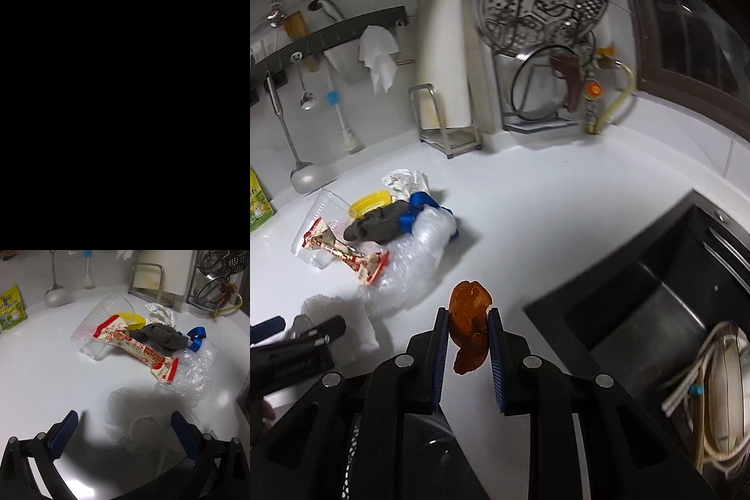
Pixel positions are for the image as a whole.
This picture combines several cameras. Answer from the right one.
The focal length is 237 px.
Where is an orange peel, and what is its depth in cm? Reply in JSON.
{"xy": [470, 319], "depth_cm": 11.6}
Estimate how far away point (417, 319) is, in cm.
20.7
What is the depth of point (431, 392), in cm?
6.6
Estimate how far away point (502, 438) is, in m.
0.13
